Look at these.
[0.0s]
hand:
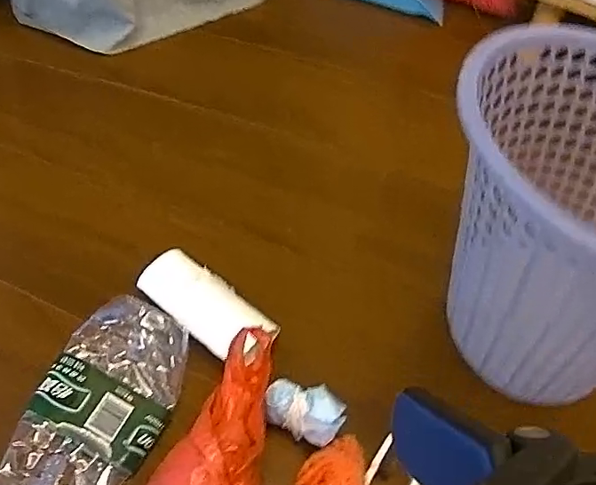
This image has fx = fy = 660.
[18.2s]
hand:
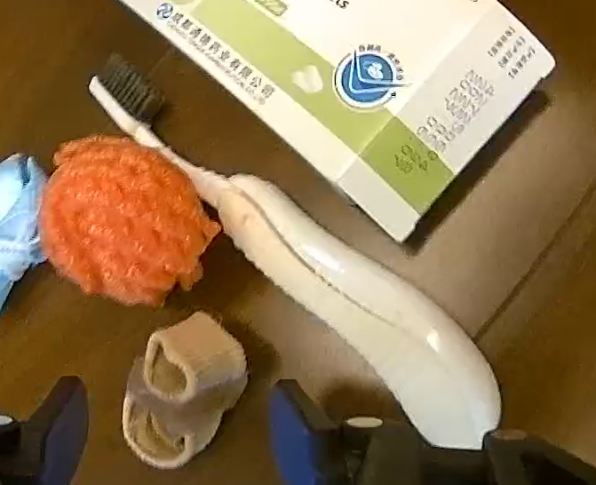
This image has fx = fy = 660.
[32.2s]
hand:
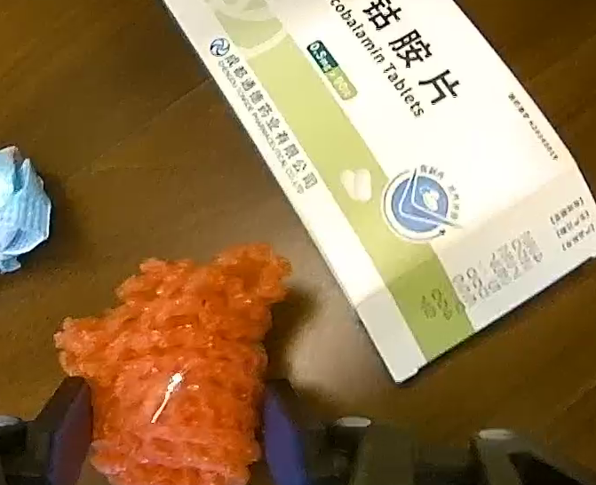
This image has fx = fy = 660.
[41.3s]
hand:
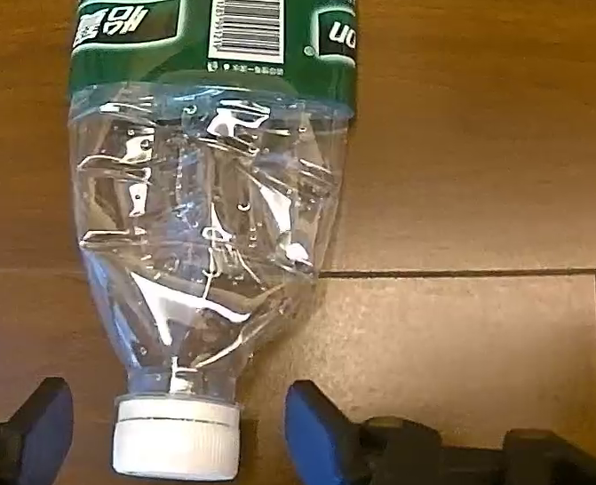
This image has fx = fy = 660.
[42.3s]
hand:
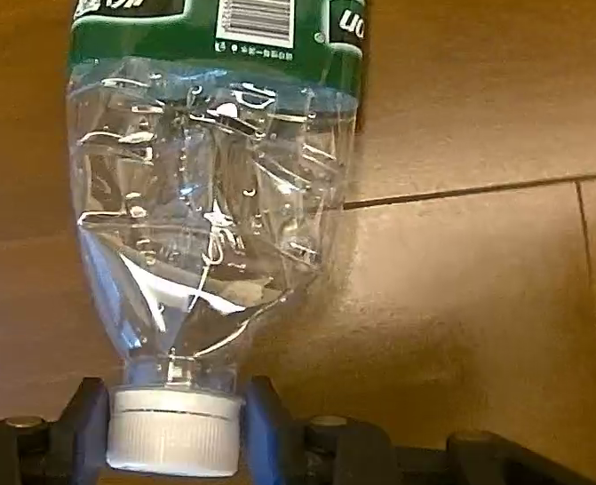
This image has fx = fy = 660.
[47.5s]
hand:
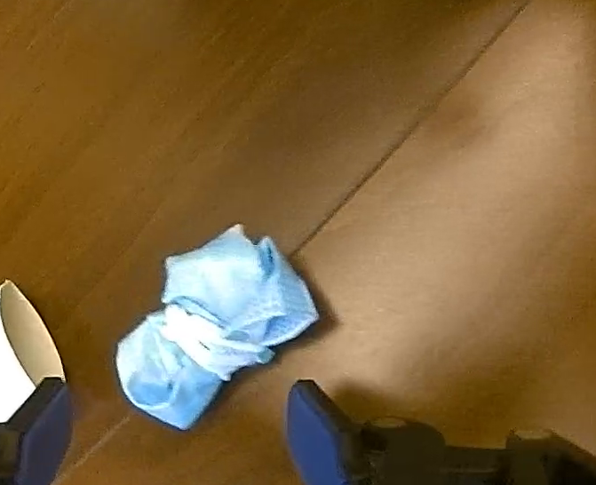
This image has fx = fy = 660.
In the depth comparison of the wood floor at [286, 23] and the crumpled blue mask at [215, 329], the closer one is the crumpled blue mask.
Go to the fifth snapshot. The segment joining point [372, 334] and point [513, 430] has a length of 5.6 centimeters.
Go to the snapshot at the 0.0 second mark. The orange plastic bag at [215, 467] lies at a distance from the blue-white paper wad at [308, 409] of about 10.0 centimeters.
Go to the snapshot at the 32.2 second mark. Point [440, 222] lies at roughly 18.5 centimeters from the camera.
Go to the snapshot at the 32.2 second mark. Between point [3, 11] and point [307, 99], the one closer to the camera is point [307, 99].
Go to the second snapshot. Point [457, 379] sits 18.1 centimeters from the camera.
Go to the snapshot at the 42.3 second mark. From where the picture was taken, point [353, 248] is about 21.8 centimeters away.
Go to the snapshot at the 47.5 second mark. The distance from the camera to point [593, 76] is 18.6 centimeters.
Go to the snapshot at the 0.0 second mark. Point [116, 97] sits 73.6 centimeters from the camera.
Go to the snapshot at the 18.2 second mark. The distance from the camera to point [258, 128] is 22.9 centimeters.
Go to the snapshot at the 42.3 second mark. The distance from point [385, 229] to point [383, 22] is 7.3 centimeters.
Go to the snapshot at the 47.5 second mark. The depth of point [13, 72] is 24.5 centimeters.
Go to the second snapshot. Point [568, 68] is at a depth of 20.0 centimeters.
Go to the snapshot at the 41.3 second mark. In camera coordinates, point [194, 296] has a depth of 18.1 centimeters.
